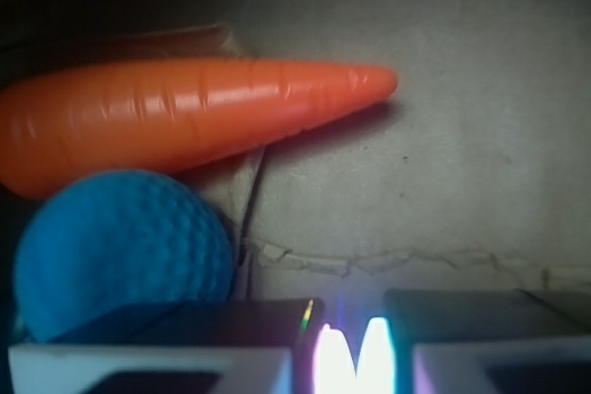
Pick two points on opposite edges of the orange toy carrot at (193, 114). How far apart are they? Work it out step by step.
Actual span: about 2.3 cm
Edges: (182, 58), (203, 164)
Apparent span = sqrt((203 - 182)^2 + (164 - 58)^2) = 108 px
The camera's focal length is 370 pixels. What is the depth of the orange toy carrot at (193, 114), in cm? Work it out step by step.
Depth = focal length * actual span / apparent span = 370 * 2.3 / 108 = 7.9 cm
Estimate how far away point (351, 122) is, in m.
0.093
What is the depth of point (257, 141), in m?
0.079
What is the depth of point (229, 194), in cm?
9.2
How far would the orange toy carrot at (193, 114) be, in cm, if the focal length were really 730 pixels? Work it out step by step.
Depth = focal length * actual span / apparent span = 730 * 2.3 / 108 = 15.5 cm
